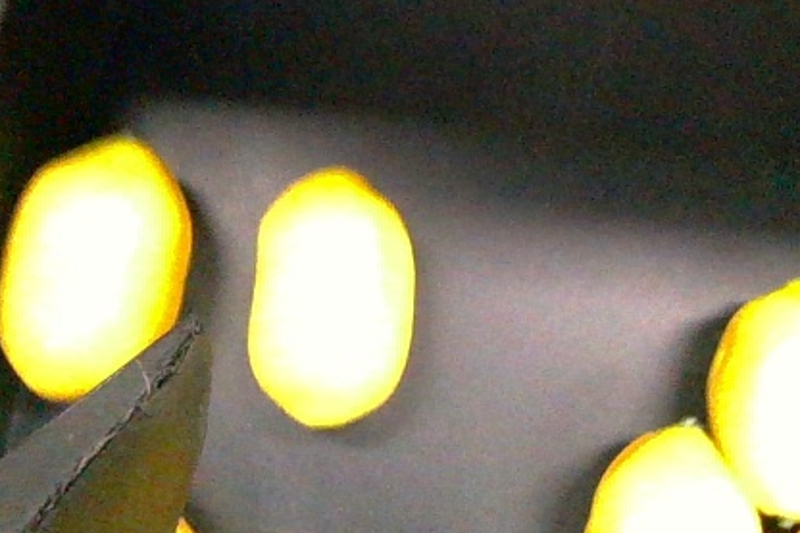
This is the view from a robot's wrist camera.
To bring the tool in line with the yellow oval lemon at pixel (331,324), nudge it left.
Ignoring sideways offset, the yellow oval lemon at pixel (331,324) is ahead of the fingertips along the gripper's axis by 11 centimeters.
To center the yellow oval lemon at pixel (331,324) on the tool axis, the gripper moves 5 centimeters to the left and 9 centimeters down.
